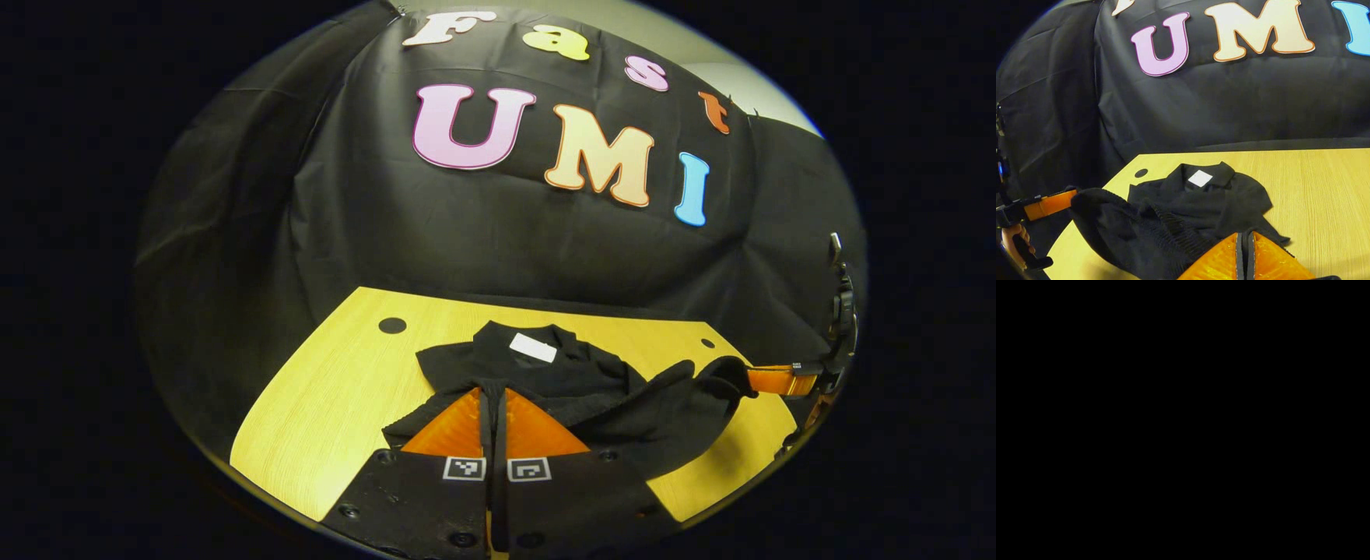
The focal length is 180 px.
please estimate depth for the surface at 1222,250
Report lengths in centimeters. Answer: 9.9
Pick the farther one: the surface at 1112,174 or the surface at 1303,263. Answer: surface at 1112,174
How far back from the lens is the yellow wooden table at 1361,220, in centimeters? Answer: 17.5
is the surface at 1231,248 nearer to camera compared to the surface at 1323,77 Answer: Yes
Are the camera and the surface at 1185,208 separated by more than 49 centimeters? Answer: No
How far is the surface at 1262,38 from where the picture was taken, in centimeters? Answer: 50.8
